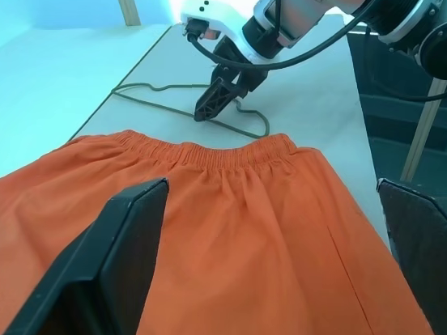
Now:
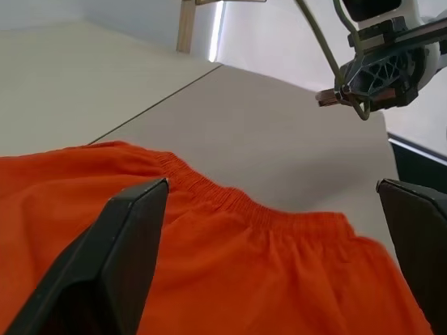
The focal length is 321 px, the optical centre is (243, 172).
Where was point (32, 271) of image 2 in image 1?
[35, 257]
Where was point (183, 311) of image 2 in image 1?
hidden
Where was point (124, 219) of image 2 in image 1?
on the gripper
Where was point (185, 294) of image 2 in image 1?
hidden
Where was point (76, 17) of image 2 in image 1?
[25, 28]
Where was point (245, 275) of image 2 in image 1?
[203, 211]
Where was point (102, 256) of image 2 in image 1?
on the gripper
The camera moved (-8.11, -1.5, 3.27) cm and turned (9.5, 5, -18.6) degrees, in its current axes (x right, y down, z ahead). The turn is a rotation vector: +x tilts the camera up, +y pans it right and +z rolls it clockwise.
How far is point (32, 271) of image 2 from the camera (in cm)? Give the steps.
Match in image 1: (35, 257)
Lens distortion: small
Corrected for the turn = (35, 257) rotated by (-9.5, -5, 18.6) degrees = (-45, 238)
Disparity in x = -45 - 32 = -77 px
Pixels from centre = -45 - 243 = -288 px
Depth = (focal length · move right - pixels from centre · move ahead) / disparity = (321 · (-8.11) - (-288) · 3.27) / (-77) = (-2603.31 - (-941.76)) / (-77) = -1661.55 / (-77) = 21.6 cm
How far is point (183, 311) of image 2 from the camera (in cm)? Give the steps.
Match in image 1: hidden, so can't triangulate
Depth by eye ≈ 21.6 cm
